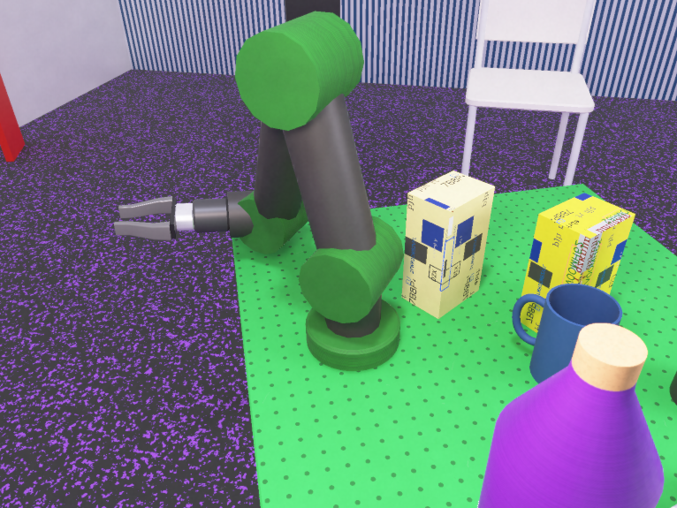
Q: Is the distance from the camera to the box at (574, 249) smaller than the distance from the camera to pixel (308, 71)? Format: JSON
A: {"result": false}
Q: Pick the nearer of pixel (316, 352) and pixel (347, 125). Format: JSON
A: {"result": "pixel (347, 125)"}
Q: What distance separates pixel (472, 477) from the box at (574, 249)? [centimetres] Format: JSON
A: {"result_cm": 27.8}
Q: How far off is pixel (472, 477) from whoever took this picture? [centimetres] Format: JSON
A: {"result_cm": 55.4}
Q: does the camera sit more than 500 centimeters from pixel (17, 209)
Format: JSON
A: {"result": false}
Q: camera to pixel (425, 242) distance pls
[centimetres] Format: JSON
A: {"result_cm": 71.5}
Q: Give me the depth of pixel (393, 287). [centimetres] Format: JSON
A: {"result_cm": 81.6}
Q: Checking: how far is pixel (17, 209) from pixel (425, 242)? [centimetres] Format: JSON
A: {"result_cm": 214.8}
